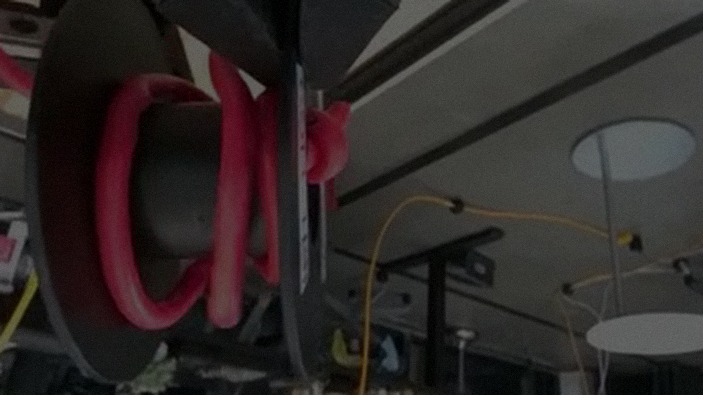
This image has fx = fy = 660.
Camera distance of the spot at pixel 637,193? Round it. Around 2.5 metres
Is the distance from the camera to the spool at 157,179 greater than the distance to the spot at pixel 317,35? Yes
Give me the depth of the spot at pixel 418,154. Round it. Around 2.4 metres
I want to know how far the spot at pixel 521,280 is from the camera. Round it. Around 3.6 metres
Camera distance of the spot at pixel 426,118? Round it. Around 2.2 metres
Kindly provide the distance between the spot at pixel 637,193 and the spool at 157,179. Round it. Around 2.7 metres
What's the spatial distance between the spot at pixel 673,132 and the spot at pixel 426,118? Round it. Around 0.8 metres
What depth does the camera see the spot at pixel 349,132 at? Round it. Around 2.3 metres
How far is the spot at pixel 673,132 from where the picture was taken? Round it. Around 2.1 metres
